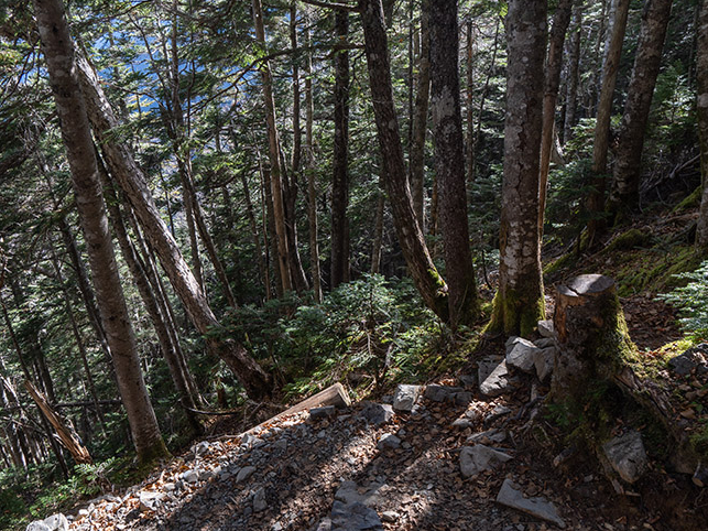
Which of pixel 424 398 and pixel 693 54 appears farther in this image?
pixel 693 54

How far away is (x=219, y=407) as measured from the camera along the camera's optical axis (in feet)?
28.0

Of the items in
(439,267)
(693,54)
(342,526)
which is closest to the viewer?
(342,526)

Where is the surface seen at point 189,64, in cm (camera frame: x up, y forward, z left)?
(427, 857, 349)

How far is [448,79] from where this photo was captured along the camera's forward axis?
505 cm

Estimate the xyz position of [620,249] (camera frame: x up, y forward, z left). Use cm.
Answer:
(27, 723, -434)

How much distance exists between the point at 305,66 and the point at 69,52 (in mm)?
4717

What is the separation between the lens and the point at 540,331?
15.8ft

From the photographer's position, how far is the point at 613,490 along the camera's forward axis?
10.8ft

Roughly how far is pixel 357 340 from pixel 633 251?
4.56m

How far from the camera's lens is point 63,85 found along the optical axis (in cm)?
399

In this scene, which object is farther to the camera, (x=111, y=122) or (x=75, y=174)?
(x=111, y=122)

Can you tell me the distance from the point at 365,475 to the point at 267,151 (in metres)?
9.15

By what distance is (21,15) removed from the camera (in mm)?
4465

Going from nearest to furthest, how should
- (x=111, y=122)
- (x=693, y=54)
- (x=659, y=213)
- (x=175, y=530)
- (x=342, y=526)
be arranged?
(x=342, y=526) → (x=175, y=530) → (x=111, y=122) → (x=659, y=213) → (x=693, y=54)

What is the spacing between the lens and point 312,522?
3.84 m

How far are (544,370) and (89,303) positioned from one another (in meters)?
12.1

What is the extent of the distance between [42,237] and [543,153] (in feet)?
25.0

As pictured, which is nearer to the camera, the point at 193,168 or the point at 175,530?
the point at 175,530

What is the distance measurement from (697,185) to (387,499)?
814 cm

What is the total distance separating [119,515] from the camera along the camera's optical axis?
15.4 feet

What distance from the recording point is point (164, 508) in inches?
180

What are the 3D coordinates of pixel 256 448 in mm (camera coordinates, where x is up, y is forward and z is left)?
(-2230, 5094, 1205)
